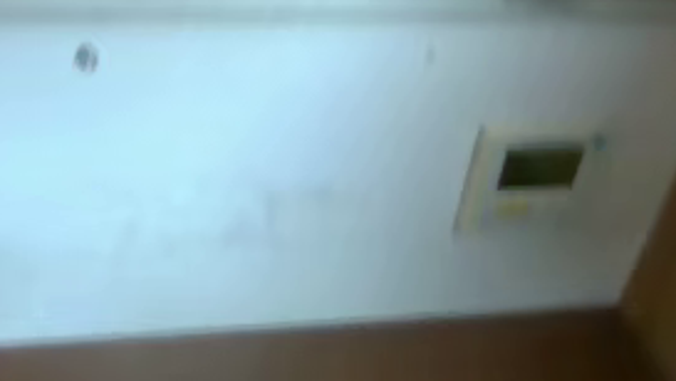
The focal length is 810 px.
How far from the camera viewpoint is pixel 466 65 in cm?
68.8

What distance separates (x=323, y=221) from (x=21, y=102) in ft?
0.966

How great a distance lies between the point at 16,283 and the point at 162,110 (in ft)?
0.778

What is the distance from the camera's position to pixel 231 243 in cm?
76.9

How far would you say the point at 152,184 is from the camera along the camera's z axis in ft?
2.322

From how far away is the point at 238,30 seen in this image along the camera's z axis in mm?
627

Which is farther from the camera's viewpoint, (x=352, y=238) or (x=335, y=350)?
(x=335, y=350)

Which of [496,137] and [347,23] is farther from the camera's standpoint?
[496,137]

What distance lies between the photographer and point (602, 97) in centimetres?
74.0

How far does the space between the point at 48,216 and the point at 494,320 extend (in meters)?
0.494

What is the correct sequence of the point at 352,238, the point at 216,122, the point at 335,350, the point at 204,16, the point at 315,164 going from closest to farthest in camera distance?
the point at 204,16
the point at 216,122
the point at 315,164
the point at 352,238
the point at 335,350

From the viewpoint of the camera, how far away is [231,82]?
0.656m

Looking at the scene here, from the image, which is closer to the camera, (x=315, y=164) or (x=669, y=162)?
(x=315, y=164)

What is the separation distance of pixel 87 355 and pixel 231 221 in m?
0.213

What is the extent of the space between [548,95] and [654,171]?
0.558 feet

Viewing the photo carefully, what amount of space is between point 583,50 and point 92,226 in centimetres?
46.3

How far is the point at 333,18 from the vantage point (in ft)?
2.093

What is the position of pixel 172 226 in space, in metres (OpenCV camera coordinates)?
(-0.153, 0.033, 0.741)

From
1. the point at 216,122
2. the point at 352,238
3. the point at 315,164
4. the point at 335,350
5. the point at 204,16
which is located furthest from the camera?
the point at 335,350

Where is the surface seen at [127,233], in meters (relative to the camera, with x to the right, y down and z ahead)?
(-0.194, 0.039, 0.738)

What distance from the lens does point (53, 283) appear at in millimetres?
759

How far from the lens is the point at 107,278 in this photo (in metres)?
0.768

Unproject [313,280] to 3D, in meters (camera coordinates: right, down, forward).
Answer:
(-0.026, 0.091, 0.821)
